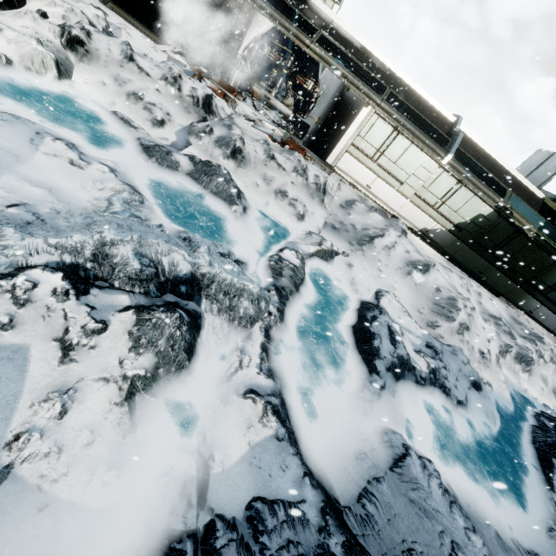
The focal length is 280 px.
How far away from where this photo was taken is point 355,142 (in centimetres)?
1195

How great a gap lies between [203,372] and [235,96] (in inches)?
450

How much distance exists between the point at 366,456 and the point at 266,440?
6.18 feet

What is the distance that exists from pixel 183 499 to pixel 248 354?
76.4 inches

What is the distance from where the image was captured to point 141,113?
25.3 ft

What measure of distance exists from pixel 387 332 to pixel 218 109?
9.34 metres

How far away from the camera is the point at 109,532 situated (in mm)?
2574

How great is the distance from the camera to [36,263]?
3316 millimetres

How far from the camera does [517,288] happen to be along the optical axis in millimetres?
13875

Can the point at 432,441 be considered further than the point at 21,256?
Yes

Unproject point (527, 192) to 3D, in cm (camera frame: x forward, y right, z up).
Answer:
(1389, 1248, 428)

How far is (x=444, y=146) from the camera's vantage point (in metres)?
12.9

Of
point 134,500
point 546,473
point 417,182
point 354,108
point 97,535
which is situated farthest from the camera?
point 417,182

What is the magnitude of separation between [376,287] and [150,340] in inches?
287

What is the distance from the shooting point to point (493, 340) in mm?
9867

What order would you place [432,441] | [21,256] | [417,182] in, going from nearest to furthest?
[21,256]
[432,441]
[417,182]

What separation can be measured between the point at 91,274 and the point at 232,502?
10.6ft

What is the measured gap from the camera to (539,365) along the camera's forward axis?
36.6 feet

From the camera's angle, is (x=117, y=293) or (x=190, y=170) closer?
(x=117, y=293)

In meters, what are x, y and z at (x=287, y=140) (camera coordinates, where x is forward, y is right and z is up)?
(11.64, 0.38, 5.77)

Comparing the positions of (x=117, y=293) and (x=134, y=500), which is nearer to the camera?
(x=134, y=500)

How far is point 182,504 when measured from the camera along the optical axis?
285 cm

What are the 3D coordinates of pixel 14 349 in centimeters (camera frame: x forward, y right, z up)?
(275, -261, -71)
